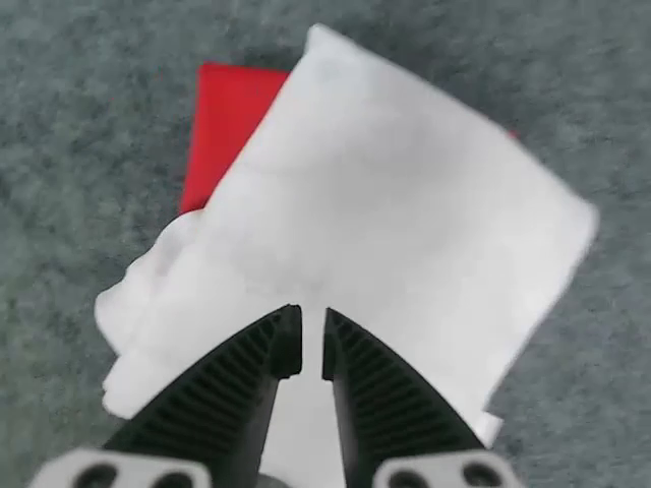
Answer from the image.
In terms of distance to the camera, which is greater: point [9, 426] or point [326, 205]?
point [9, 426]

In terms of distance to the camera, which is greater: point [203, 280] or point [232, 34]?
point [232, 34]

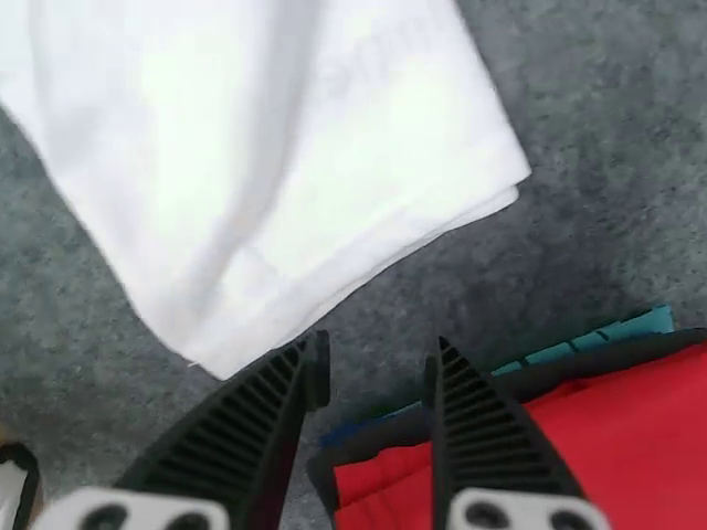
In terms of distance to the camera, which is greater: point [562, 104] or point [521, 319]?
point [521, 319]

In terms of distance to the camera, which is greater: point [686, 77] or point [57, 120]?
point [686, 77]

